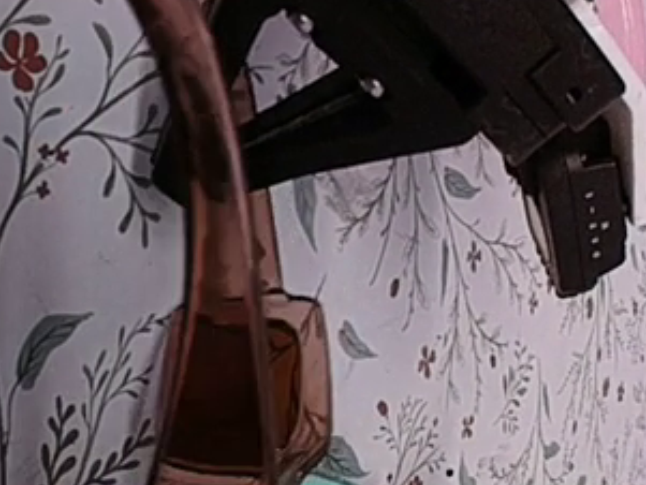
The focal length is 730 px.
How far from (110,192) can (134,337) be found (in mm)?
43

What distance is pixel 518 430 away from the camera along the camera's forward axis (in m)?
0.395

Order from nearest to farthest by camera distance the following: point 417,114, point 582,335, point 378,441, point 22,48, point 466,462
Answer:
point 417,114 < point 22,48 < point 378,441 < point 466,462 < point 582,335

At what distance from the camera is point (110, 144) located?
0.652 feet

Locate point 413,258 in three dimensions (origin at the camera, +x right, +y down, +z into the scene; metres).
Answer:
(0.039, 0.007, 0.313)

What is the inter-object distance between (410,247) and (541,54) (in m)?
0.190

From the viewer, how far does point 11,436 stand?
0.174 meters

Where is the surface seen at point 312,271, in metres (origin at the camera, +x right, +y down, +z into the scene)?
(-0.004, 0.010, 0.263)

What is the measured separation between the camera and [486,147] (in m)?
0.365

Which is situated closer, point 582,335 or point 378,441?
point 378,441

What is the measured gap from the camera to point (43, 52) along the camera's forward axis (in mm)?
182

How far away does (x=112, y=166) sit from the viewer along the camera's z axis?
199mm

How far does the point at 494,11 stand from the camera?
12.1 cm

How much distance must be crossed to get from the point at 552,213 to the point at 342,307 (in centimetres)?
11.2

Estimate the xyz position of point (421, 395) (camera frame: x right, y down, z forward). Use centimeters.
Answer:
(4.4, 6.7, 31.8)

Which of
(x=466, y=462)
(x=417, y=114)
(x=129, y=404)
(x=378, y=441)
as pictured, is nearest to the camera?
(x=417, y=114)

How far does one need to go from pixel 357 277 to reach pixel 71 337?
12.5 centimetres

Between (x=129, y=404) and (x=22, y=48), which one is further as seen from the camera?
(x=129, y=404)

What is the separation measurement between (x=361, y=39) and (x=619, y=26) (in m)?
0.389

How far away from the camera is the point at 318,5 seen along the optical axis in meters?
0.138

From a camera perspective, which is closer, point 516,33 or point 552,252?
point 516,33

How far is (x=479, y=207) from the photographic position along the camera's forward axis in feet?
1.172
